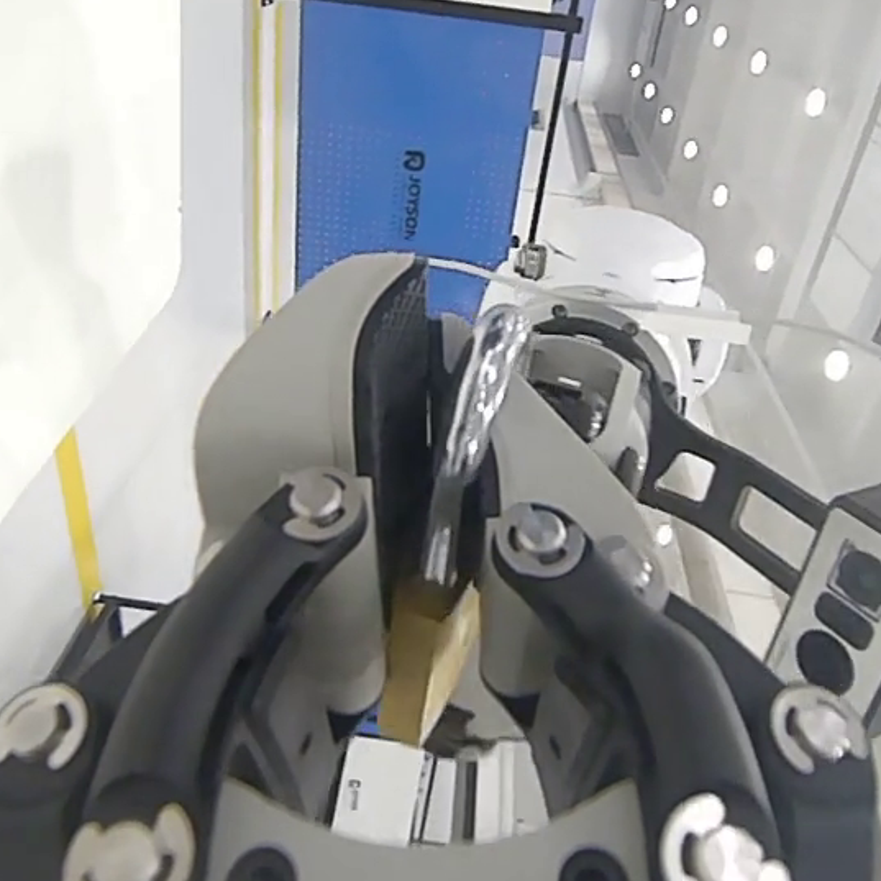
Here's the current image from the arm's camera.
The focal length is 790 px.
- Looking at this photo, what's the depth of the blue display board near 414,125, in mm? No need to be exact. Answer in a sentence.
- The photo places the blue display board near 414,125 at a depth of 3033 millimetres.
